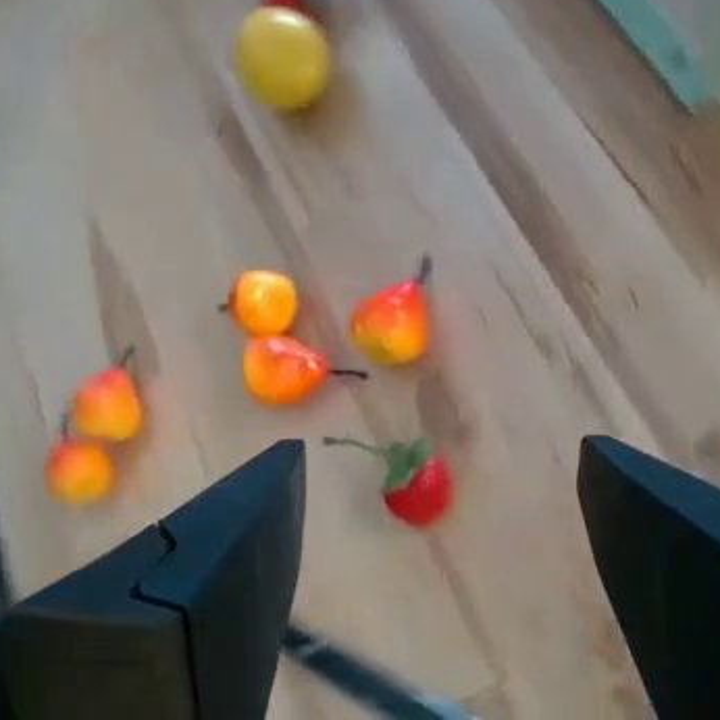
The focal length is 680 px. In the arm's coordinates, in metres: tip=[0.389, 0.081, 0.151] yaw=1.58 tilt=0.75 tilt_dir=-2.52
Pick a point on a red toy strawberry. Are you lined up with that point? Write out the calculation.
Red toy strawberry: at (415, 490)
Going straight down, the gripper lands at: (623, 484)
Error right in the image: about -0.072 m
Error up in the image: about -0.002 m
Image right, in the arm's axes = (cos(yaw), sin(yaw)) = (cos(1.58), sin(1.58)) = (-0.009, 1.000)
Image up, in the arm's axes = (-sin(yaw), cos(yaw)) = (-1.000, -0.009)
Move = error right * image right + error up * image up = -0.072 * (-0.009, 1.000) + (-0.002) * (-1.000, -0.009) = (0.003, -0.072) m
New position = tip + move = (0.389, 0.081) + (0.003, -0.072) = (0.392, 0.009) m
Length of the move = sqrt(0.003^2 + (-0.072)^2) = 0.072 m
Lined up (within 0.02 m)? 0.072 >= 0.02, so no
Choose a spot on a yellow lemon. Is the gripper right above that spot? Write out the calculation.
Yellow lemon: at (281, 40)
Going straight down, the gripper lands at: (623, 484)
Error right in the image: about -0.125 m
Error up in the image: about 0.196 m
Image right, in the arm's axes = (cos(yaw), sin(yaw)) = (cos(1.58), sin(1.58)) = (-0.009, 1.000)
Image up, in the arm's axes = (-sin(yaw), cos(yaw)) = (-1.000, -0.009)
Move = error right * image right + error up * image up = -0.125 * (-0.009, 1.000) + 0.196 * (-1.000, -0.009) = (-0.195, -0.127) m
New position = tip + move = (0.389, 0.081) + (-0.195, -0.127) = (0.194, -0.046) m
Length of the move = sqrt((-0.195)^2 + (-0.127)^2) = 0.233 m
Lined up (within 0.02 m)? 0.233 >= 0.02, so no
